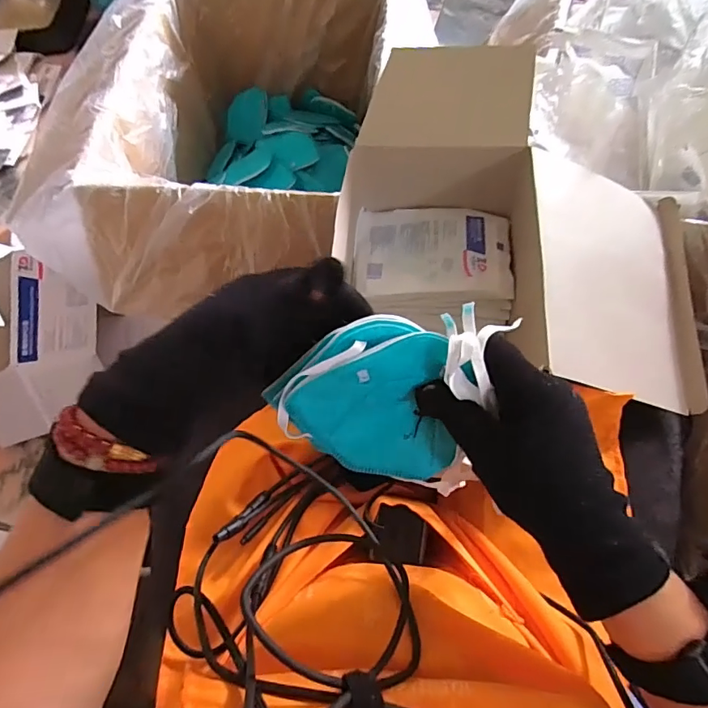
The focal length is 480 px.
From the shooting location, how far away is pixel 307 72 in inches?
39.11

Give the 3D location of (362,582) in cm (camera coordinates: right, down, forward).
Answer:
(0.6, 17.2, 36.1)

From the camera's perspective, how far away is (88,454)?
233 millimetres

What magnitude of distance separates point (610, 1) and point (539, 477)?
2.357 feet

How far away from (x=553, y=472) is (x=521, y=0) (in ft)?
2.893

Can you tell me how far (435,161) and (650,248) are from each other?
0.831ft

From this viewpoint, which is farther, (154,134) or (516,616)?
(154,134)

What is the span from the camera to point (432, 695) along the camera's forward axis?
0.260 metres

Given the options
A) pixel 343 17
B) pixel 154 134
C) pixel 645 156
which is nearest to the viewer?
pixel 645 156

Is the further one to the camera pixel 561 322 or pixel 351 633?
pixel 561 322

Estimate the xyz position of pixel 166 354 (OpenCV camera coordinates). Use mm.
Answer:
(-108, 0, 274)

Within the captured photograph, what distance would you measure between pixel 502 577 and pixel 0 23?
7.082ft

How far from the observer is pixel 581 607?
0.254 meters

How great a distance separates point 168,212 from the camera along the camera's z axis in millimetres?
624

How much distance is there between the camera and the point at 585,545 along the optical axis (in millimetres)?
246

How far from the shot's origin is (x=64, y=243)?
27.35 inches

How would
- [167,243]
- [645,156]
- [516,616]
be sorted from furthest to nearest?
[167,243] > [645,156] > [516,616]

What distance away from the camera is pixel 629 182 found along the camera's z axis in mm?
582

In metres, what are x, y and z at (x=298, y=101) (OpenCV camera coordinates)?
(-0.119, -0.540, 1.023)

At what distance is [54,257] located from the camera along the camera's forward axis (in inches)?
28.14

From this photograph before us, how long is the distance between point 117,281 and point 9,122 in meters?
1.103

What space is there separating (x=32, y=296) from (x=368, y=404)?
97.4 cm

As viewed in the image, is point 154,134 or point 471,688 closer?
point 471,688
